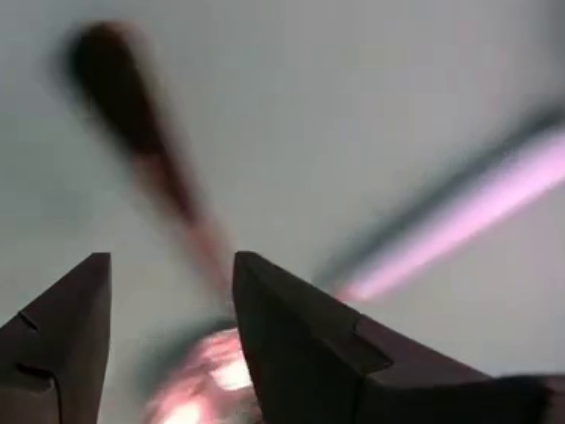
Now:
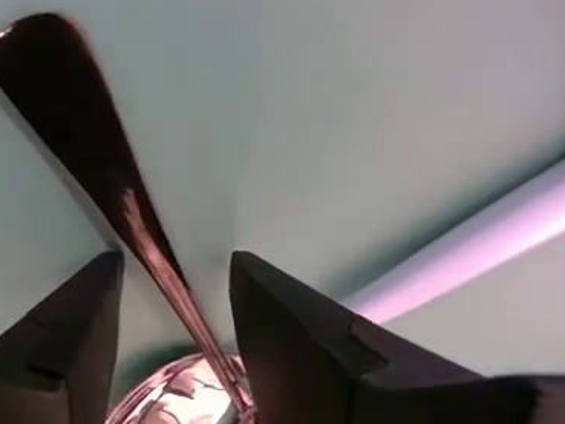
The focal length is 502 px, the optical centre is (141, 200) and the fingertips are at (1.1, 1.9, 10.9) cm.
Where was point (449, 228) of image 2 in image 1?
[422, 209]
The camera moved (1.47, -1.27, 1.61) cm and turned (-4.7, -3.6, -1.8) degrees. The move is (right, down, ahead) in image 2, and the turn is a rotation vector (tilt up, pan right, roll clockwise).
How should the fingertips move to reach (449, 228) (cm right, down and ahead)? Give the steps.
Same point in image 1: (422, 209)
Lens distortion: small
Without the rotation = (422, 209) rotated by (4.7, 3.6, 1.8) degrees = (466, 177)
Shift in y = 177 − 228 = -51 px
Pixels from centre = 177 − 200 = -23 px
Depth = (focal length × move down − pixels from centre × move ahead) ÷ shift = (502 × (-1.27) − (-23) × 1.61) ÷ (-51) = (-637.54 − (-37.03)) ÷ (-51) = -600.51 ÷ (-51) = 11.8 cm
Right of the camera = (x − centre x) × depth ÷ focal length = (449 − 141) × 11.8 ÷ 502 = 7.2 cm
Down from the camera = (y − centre y) × depth ÷ focal length = (228 − 200) × 11.8 ÷ 502 = 0.7 cm
From the fingertips = (right, down, depth) − fingertips = (7.2, 0.7, 11.8) − (1.1, 1.9, 10.9) = (6.1, -1.2, 0.9) cm
Between the fingers? no
